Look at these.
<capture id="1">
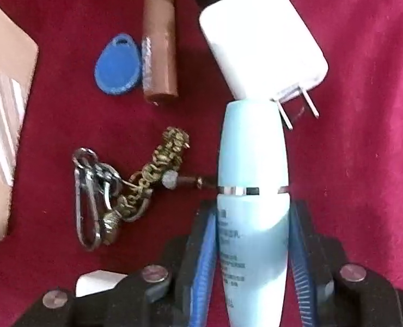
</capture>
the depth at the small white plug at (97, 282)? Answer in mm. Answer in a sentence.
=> The small white plug at (97, 282) is at a depth of 132 mm.
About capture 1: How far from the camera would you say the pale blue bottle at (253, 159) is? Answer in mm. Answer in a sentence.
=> The camera depth at the pale blue bottle at (253, 159) is 109 mm.
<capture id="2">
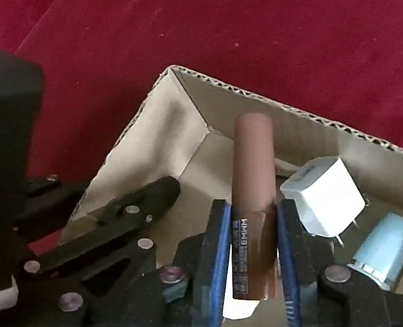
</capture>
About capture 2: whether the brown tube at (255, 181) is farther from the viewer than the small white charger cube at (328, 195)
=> nope
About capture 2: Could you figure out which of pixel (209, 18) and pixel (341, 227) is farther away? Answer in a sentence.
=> When pixel (209, 18) and pixel (341, 227) are compared by camera distance, the farther is pixel (209, 18).
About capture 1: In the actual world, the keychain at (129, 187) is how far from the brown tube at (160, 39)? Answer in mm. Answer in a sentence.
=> The direct distance between the keychain at (129, 187) and the brown tube at (160, 39) works out to 74 mm.
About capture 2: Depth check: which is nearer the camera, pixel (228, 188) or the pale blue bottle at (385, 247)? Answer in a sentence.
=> For pixel (228, 188) versus the pale blue bottle at (385, 247), closer to the camera is the pale blue bottle at (385, 247).
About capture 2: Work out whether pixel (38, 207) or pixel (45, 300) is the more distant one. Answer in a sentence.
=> Of the pair pixel (38, 207) and pixel (45, 300), the one farther out is pixel (38, 207).
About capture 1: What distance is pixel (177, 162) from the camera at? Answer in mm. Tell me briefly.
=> The range from the camera to pixel (177, 162) is 157 mm.
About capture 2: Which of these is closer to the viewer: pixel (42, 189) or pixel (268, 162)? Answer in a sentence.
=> In the depth comparison of pixel (42, 189) and pixel (268, 162), the closer one is pixel (268, 162).
